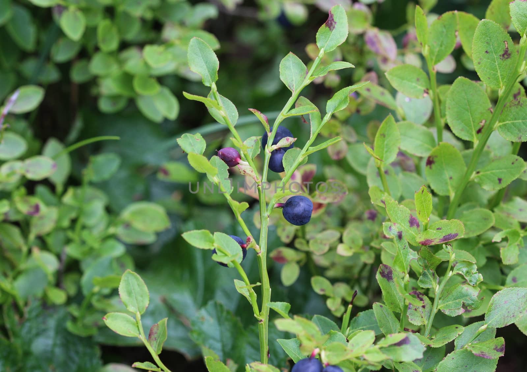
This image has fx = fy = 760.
**Guess how far the green leaf at (x=493, y=53) is from the lens.
A) 20 centimeters B) 34 centimeters**
A) 20 centimeters

**I'd like to know the distance between the green stem at (x=265, y=215) and the ripe blueberry at (x=241, y=245). (Unit: centimeters) Round it.**
1 centimeter

**At what distance from the camera does the green stem at (x=265, y=215) appear?
A) 18 centimeters B) 4 centimeters C) 2 centimeters D) 9 centimeters**
A) 18 centimeters

**distance from camera to the leaf with purple spot at (x=390, y=287)?
A) 19 centimeters B) 30 centimeters C) 49 centimeters**
A) 19 centimeters

**depth from camera for the berry cluster at (x=278, y=152)
A) 41 centimeters B) 19 centimeters**
B) 19 centimeters

